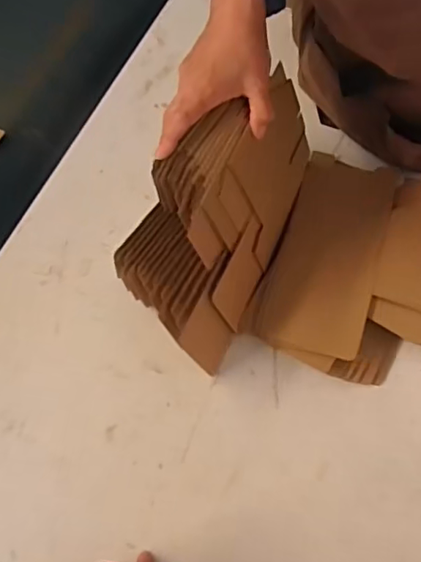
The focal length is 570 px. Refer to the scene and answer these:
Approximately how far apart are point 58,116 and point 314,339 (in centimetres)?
47.8

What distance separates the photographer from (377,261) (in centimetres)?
64.5

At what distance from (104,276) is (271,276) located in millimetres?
208

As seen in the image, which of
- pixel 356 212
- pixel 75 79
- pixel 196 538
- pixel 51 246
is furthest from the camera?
pixel 75 79

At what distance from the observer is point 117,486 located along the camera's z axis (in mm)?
617

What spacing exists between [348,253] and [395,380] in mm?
153

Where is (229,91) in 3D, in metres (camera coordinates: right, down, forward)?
(0.018, -0.181, 0.536)

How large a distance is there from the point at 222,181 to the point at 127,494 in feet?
1.11

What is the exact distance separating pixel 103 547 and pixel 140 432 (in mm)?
115

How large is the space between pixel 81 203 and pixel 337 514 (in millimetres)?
481

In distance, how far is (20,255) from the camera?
73.3 centimetres

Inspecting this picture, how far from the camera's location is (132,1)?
883 millimetres

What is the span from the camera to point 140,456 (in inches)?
24.85

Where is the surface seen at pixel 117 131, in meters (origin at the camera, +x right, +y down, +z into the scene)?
(-0.130, -0.210, 0.800)

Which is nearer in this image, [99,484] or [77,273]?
[99,484]

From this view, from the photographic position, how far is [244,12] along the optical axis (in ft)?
1.70

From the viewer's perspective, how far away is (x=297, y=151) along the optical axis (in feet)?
2.19

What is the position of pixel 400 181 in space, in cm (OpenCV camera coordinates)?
(23.0, -12.0, 67.6)

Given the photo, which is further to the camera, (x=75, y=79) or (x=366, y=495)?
(x=75, y=79)

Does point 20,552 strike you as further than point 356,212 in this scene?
No

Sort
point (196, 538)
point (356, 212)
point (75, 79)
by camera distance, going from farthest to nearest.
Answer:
point (75, 79) → point (356, 212) → point (196, 538)

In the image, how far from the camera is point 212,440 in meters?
0.63

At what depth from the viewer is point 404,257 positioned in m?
0.64
